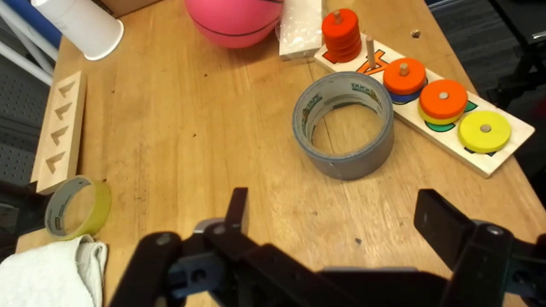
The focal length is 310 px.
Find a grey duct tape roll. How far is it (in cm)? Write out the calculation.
Position in the image: (358, 164)
Edge pixels: (342, 71), (342, 180)
Size in the image = 180 - 71 = 109 px
Actual size ~ 10.2 cm
Depth = focal length * actual size / size in the image = 310 * 10.2 / 109 = 29.0 cm
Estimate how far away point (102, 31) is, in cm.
52.3
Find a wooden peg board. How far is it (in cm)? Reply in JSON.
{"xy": [514, 132], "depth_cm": 25.5}
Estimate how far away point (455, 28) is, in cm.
134.9
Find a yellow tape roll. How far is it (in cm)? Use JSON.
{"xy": [102, 209], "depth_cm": 39.0}
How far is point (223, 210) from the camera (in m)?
0.34
